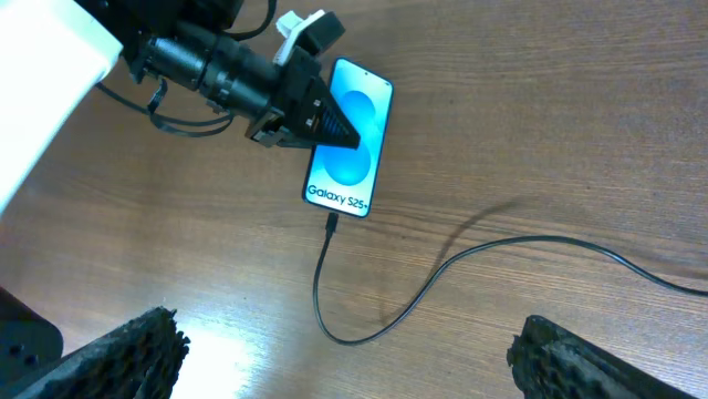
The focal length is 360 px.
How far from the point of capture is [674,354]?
28.3 cm

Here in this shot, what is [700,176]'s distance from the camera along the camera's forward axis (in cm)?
29.3

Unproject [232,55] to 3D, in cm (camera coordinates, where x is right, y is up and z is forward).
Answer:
(-9.5, 11.4, 28.8)

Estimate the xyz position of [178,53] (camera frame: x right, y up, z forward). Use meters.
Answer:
(-0.133, 0.111, 0.275)

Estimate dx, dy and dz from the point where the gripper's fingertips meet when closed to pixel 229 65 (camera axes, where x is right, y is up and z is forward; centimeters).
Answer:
(-9.7, 14.0, 19.1)

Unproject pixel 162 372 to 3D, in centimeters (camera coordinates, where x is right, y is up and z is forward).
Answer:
(-4.6, -4.3, 8.7)

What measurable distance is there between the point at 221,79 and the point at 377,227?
21.5cm

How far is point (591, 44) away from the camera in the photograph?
0.339 m

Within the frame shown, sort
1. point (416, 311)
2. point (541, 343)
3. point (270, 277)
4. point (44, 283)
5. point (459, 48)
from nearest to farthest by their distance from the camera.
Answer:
1. point (541, 343)
2. point (416, 311)
3. point (459, 48)
4. point (270, 277)
5. point (44, 283)

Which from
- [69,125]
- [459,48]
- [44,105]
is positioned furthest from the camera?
[69,125]

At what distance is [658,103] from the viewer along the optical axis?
1.020 feet

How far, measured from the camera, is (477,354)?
0.338 meters

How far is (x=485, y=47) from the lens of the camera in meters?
0.379

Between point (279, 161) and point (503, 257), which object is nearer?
point (503, 257)

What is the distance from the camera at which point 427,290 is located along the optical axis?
0.364 metres

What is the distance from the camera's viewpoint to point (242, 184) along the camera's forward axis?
0.480m

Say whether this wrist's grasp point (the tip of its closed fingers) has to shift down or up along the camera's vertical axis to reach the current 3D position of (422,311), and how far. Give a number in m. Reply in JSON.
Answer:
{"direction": "down", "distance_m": 0.080}

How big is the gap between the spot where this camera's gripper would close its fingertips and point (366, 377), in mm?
321

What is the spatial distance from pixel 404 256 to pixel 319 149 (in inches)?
5.63

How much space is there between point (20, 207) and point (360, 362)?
2.407 feet

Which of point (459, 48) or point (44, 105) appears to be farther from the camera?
point (459, 48)

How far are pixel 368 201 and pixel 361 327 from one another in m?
0.136

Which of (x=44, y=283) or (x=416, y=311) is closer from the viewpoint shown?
(x=416, y=311)

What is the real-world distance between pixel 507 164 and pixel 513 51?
119 millimetres

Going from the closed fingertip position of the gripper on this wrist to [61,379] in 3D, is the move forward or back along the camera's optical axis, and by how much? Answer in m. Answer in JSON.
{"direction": "back", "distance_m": 0.035}

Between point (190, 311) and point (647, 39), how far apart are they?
0.590 metres

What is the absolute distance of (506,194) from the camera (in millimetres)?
349
